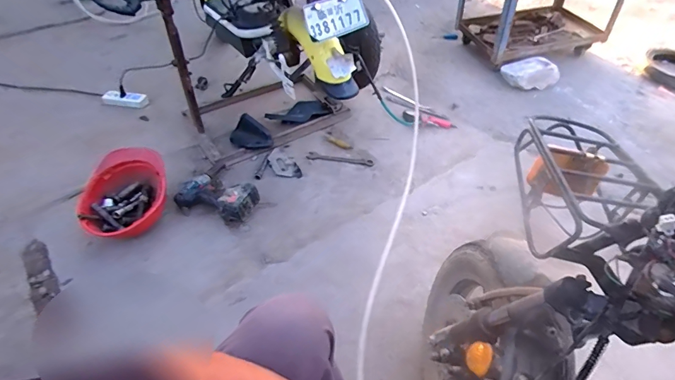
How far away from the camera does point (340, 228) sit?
1254mm

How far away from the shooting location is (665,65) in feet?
6.299

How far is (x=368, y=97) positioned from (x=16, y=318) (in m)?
1.281

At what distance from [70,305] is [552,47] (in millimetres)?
2125

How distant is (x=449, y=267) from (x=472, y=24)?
1.457 metres

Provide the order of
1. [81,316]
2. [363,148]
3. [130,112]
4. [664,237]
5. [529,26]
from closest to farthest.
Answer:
[664,237], [81,316], [363,148], [130,112], [529,26]

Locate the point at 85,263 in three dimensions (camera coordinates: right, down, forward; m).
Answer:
(-0.707, 0.206, 1.196)

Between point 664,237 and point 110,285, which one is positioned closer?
point 664,237

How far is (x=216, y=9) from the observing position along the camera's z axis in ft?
5.264

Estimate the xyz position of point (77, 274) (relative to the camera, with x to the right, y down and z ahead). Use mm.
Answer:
(-715, 234, 1177)

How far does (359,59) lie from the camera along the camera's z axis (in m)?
1.468

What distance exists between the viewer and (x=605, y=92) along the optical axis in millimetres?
1760

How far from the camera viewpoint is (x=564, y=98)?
1775 millimetres

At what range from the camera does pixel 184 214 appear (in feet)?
4.325

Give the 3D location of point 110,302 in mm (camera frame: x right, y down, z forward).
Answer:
(-599, 296, 1121)

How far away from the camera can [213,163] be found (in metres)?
1.452

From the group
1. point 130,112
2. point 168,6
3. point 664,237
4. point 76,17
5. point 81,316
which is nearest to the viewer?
point 664,237

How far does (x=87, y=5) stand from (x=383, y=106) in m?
1.774

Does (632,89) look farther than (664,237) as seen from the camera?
Yes

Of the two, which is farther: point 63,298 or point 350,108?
point 350,108

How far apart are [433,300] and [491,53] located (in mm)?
1413

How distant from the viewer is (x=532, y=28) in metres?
1.977

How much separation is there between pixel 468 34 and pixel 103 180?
166.1cm
